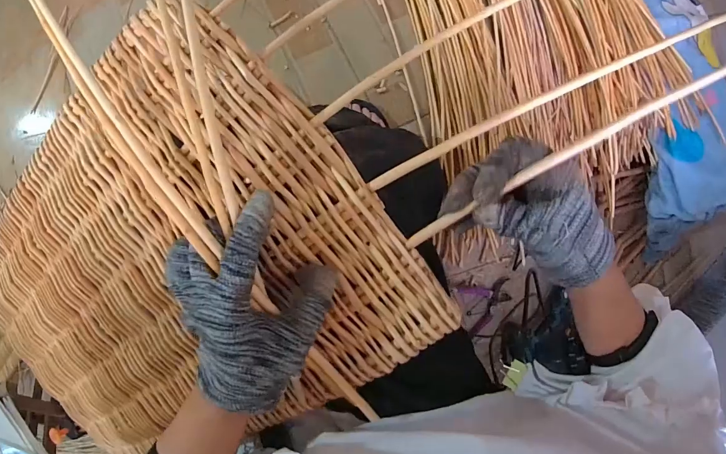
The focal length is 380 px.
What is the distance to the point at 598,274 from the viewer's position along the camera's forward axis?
22.8 centimetres

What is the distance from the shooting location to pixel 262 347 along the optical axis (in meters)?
0.219

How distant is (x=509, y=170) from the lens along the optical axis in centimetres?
22.3

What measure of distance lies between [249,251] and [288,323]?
5.5cm

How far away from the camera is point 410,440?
24.2cm

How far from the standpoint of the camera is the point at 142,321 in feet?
0.949

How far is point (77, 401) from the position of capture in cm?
33.8

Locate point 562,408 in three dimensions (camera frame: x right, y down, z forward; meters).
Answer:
(0.178, 0.155, 0.272)

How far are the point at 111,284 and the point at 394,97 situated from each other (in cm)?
58.9

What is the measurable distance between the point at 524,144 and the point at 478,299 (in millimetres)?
577

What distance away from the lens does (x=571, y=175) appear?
220mm

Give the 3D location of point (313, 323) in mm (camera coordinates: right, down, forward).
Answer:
(-30, 61, 235)

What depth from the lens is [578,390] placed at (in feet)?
0.883

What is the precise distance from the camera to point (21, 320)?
308 millimetres

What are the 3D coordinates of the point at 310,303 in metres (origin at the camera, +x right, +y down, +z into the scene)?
(-0.032, 0.048, 0.237)
